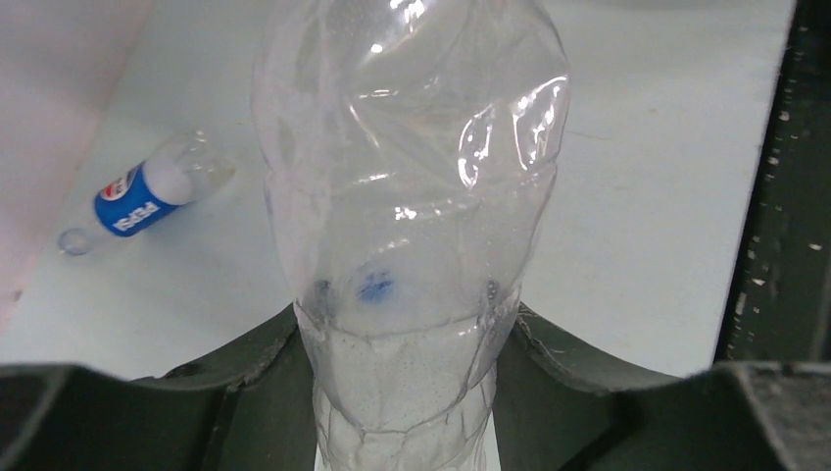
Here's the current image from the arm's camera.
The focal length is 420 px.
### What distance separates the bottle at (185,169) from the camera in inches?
Looks like 16.6 inches.

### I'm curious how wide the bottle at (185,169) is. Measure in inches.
Around 2.1 inches across.

